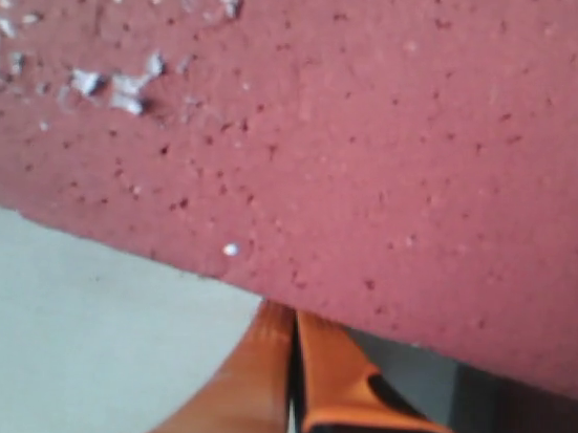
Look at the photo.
distance camera the point at (65,419)
[1] 15.0 centimeters
[2] 9.1 centimeters
[3] 24.7 centimeters
=> 1
Camera-to-point at (171,429) range?
[1] 6.7 centimeters
[2] 3.2 centimeters
=> 1
Compare the depth of the point at (206,293) and the point at (498,328). Which is farther?
[1] the point at (206,293)
[2] the point at (498,328)
=> 1
Estimate the distance from the camera to the point at (178,290).
[1] 14.8 centimeters
[2] 8.3 centimeters
[3] 26.4 centimeters
[4] 47.2 centimeters
=> 1
Distance of the point at (397,385) from camera < 30 centimeters?
[1] No
[2] Yes
=> 2
